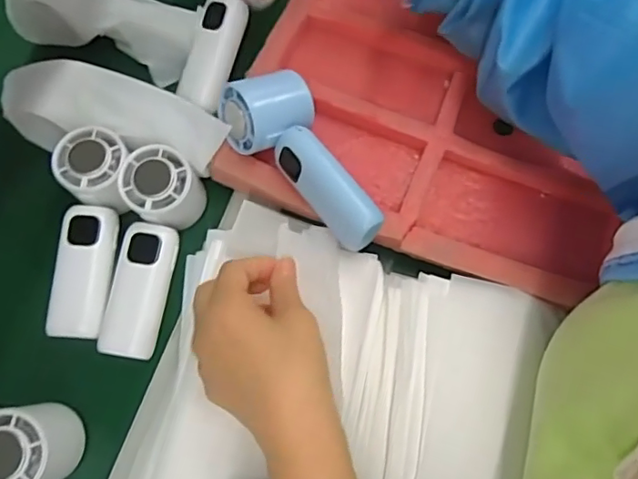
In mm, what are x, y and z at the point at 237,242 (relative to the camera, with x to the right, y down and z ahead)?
(-60, 2, 401)

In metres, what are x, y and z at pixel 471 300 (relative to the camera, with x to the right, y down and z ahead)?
(0.113, 0.045, 0.402)

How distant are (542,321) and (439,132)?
0.543 feet

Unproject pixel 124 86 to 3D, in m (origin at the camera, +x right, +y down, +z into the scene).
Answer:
(-0.150, -0.117, 0.423)

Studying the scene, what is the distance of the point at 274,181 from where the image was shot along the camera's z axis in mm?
427

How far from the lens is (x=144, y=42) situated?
0.481 meters

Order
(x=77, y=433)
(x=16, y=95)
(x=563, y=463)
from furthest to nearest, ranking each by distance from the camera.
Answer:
(x=16, y=95)
(x=77, y=433)
(x=563, y=463)

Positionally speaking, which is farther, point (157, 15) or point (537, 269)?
point (157, 15)

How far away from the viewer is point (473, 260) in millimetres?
407

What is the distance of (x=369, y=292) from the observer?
0.399 metres

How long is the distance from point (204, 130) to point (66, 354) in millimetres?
212

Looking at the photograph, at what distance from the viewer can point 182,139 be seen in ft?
1.375

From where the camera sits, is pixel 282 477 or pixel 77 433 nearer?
pixel 282 477

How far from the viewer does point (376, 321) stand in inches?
15.61

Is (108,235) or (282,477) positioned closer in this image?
(282,477)

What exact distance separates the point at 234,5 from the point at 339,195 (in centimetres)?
19.3

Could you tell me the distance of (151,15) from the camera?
46.8 centimetres

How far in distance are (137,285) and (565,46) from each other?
32.4cm

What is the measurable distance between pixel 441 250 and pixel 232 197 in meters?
0.175

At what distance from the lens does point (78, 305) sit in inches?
15.66

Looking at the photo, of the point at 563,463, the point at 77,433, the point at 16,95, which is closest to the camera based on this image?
the point at 563,463

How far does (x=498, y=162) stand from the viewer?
0.434m

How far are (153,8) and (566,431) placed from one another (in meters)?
0.444
